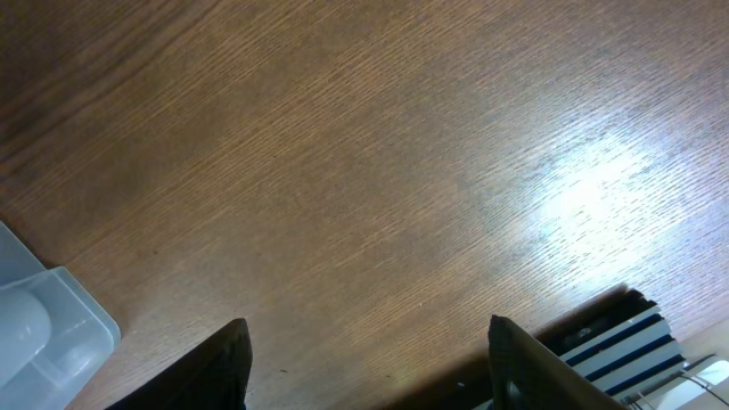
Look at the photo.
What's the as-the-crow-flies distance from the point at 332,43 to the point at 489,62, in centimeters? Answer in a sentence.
Measured point to point, the point at 332,43 and the point at 489,62 are 9.9 cm apart.
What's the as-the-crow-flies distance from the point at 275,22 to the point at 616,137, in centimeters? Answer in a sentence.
Measured point to point, the point at 275,22 and the point at 616,137 are 23.3 cm apart.
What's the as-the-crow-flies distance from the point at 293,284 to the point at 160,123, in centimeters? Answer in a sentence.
Measured point to point, the point at 293,284 and the point at 160,123 are 14.1 cm apart.
